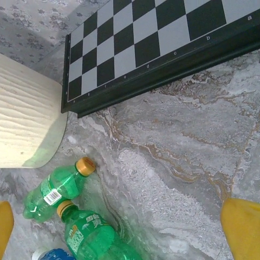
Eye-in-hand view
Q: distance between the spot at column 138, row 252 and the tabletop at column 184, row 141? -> approx. 16 centimeters
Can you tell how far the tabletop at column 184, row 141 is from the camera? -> approx. 27 centimeters
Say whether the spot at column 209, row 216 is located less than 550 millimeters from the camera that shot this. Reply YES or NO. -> YES
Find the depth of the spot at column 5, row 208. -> approx. 9 centimeters
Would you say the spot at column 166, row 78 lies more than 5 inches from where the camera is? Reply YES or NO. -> YES
